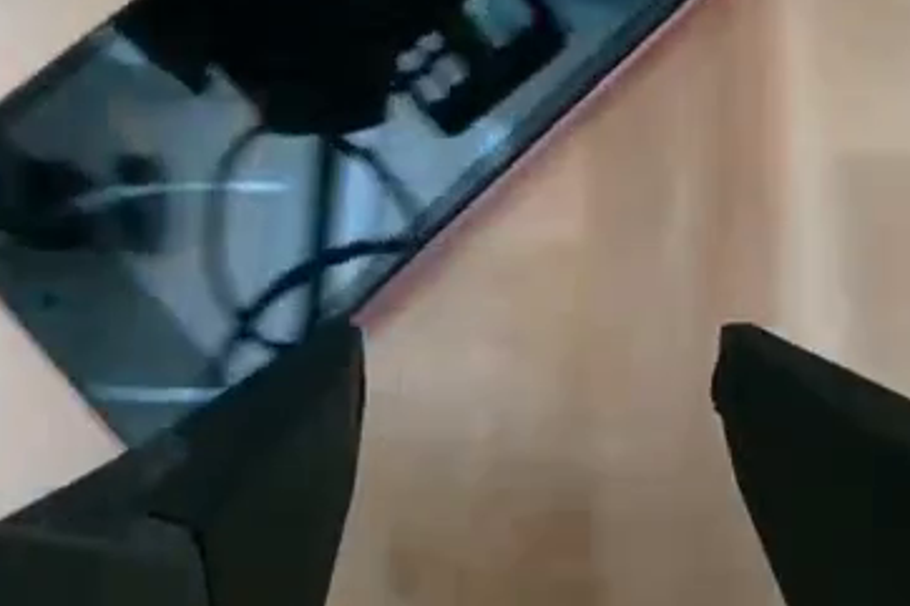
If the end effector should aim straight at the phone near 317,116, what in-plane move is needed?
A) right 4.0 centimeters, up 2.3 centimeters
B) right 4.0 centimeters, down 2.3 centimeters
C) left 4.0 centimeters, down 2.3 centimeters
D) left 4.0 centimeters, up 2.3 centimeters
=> D
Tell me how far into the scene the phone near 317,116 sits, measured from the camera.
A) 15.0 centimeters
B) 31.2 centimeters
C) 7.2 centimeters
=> A
